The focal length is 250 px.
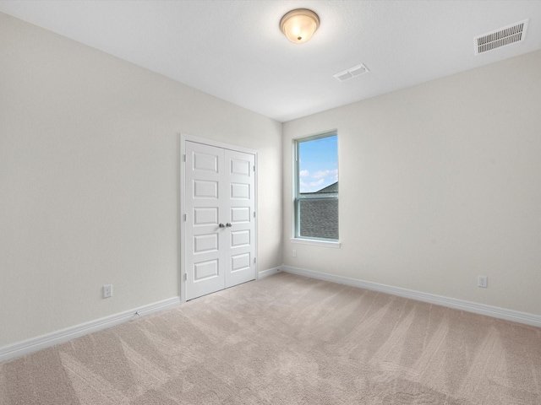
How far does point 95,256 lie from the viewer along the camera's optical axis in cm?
253

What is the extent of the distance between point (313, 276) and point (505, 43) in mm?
3703

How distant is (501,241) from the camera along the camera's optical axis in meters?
2.75

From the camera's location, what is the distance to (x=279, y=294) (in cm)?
353

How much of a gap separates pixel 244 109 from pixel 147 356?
136 inches

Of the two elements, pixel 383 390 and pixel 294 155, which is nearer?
pixel 383 390

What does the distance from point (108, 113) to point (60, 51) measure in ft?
2.01

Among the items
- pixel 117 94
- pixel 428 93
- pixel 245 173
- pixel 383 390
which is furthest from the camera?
pixel 245 173

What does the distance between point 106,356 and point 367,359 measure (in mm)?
2125

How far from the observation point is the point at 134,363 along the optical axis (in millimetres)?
1984

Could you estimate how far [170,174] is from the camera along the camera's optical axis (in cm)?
312

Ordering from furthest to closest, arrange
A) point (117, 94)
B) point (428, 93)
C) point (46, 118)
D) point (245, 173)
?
point (245, 173), point (428, 93), point (117, 94), point (46, 118)

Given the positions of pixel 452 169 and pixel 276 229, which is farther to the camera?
pixel 276 229

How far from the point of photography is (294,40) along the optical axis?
2238mm

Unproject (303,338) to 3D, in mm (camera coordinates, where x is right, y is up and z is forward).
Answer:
(303, -1273, 2352)

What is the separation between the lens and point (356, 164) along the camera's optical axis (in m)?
3.86

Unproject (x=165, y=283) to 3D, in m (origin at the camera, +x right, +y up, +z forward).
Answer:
(-1.27, -0.98, 3.05)

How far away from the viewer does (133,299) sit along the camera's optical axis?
2783 mm

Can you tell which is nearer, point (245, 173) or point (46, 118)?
point (46, 118)

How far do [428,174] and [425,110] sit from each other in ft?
2.66

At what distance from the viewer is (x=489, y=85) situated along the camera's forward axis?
281 cm

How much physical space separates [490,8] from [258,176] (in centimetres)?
321

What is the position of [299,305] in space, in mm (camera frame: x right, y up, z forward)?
(361, -1282, 3121)
